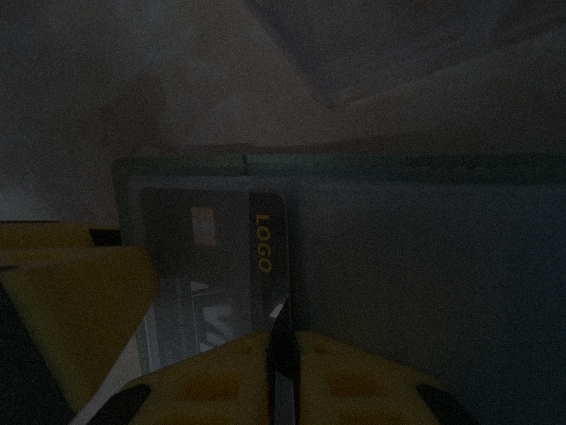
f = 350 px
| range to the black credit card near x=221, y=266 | 0.098m |
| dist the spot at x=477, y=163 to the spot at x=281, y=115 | 0.046m |
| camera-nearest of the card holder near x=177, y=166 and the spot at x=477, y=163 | The spot at x=477, y=163 |
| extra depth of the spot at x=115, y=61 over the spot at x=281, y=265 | 0.035m |
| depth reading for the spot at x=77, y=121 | 0.144m |
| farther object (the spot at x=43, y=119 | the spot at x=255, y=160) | The spot at x=43, y=119 |
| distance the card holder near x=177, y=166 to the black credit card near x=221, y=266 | 0.032m |
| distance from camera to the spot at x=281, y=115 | 0.088m |
